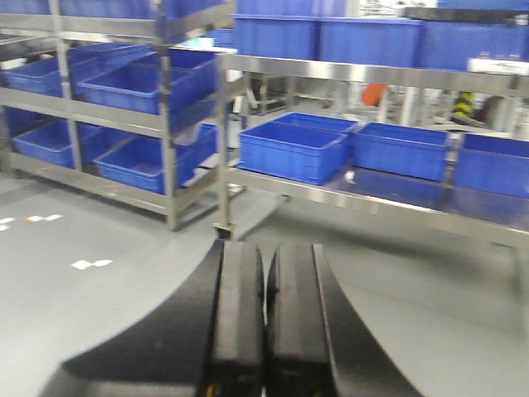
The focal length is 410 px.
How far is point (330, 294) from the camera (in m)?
0.094
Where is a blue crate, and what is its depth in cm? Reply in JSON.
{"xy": [405, 150], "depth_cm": 162.8}
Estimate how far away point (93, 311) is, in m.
1.556
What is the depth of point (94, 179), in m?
2.267
